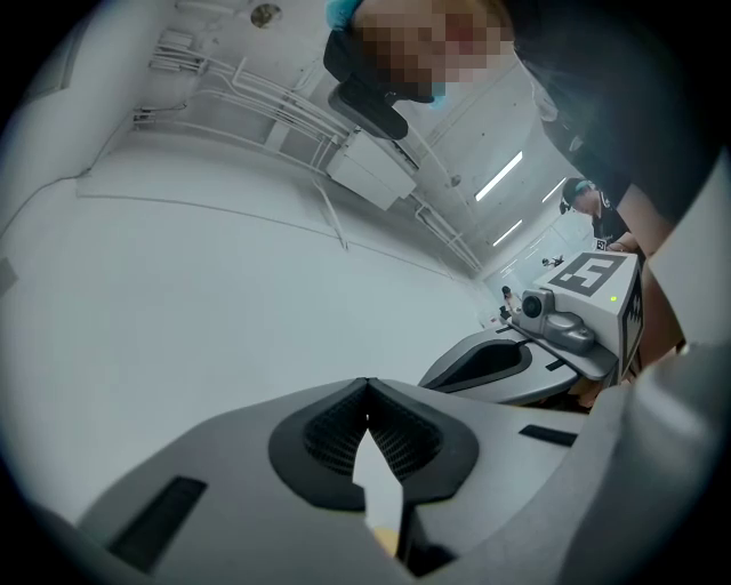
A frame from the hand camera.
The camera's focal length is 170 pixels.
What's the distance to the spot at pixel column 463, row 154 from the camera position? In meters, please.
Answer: 2.275
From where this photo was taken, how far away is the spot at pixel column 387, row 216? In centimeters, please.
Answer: 278.2
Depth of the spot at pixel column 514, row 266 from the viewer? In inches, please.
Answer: 207.1
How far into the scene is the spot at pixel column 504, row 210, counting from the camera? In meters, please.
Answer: 4.430
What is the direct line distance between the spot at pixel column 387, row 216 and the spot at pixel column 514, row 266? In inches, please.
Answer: 227.5
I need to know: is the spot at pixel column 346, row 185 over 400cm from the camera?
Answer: No
